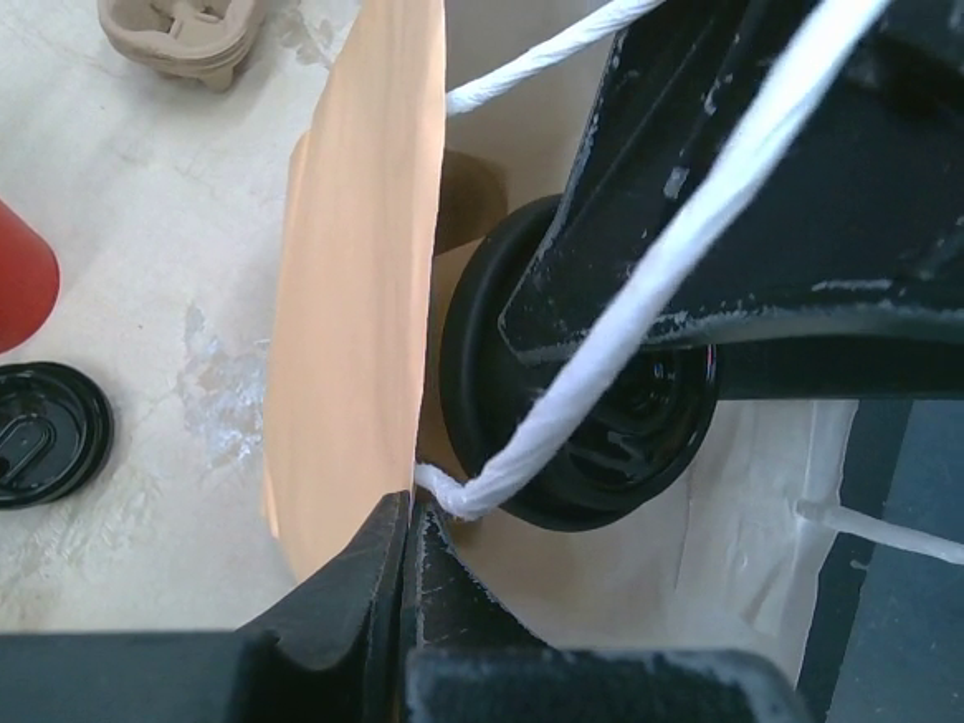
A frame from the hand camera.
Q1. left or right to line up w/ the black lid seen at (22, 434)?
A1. left

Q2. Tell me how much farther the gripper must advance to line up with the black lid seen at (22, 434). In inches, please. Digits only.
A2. 7

